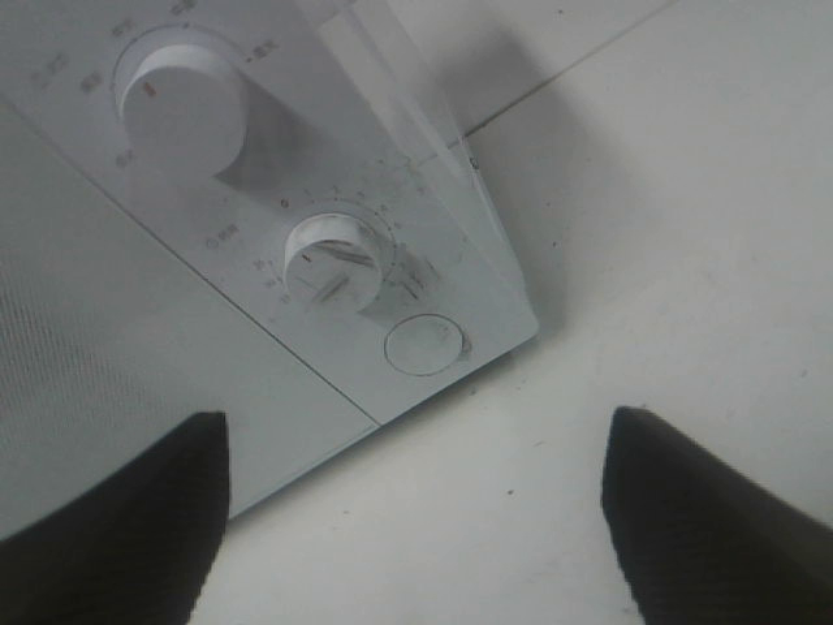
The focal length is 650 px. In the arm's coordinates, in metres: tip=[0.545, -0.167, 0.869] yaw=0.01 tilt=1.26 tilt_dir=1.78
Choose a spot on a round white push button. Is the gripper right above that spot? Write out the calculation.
Round white push button: at (424, 348)
Going straight down, the gripper lands: below the picture
Offset right in the picture ≈ -0.052 m
Offset up in the picture ≈ 0.129 m
Picture right, in the arm's axes = (cos(yaw), sin(yaw)) = (cos(0.01), sin(0.01)) = (1.000, 0.010)
Picture up, in the arm's axes = (-sin(yaw), cos(yaw)) = (-0.010, 1.000)
Move = offset right × picture right + offset up × picture up = -0.052 × (1.000, 0.010) + 0.129 × (-0.010, 1.000) = (-0.053, 0.128) m
Target = tip + move = (0.545, -0.167) + (-0.053, 0.128) = (0.492, -0.039) m
Length of the move = √((-0.053)² + 0.128²) = 0.139 m
Lined up (within 0.02 m)? 0.139 ≥ 0.02, so no
